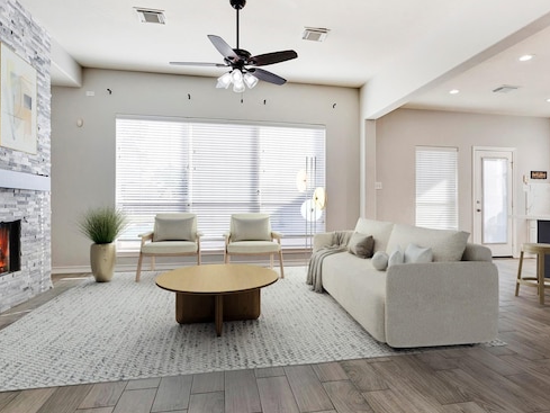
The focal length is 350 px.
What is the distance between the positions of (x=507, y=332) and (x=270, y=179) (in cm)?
376

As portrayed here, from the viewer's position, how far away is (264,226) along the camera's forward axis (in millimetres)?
5132

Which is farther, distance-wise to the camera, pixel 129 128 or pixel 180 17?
pixel 129 128

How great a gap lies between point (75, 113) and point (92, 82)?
0.51 meters

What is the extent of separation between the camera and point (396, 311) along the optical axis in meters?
2.44

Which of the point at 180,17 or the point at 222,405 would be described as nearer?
the point at 222,405

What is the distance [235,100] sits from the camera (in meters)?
5.52

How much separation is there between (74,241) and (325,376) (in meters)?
4.47

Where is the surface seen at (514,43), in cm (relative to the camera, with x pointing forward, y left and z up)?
(290, -206, 140)

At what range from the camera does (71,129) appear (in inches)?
203

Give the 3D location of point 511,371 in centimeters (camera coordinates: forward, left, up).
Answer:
(218, -147, -103)

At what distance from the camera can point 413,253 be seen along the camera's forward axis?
2.79m

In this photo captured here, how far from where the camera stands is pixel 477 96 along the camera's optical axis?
221 inches

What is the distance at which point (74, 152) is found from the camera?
5.17m

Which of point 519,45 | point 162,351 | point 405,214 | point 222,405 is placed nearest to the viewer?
point 222,405

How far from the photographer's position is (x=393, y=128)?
637cm

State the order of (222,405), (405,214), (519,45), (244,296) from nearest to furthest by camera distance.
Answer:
(222,405) → (244,296) → (519,45) → (405,214)

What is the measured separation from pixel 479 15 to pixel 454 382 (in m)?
3.01

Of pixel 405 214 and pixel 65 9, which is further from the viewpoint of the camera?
pixel 405 214

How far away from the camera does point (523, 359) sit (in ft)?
7.71

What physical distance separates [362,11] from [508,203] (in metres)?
5.38

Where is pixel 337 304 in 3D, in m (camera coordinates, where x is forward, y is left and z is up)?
(3.57, -0.64, -0.99)

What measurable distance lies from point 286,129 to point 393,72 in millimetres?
1860
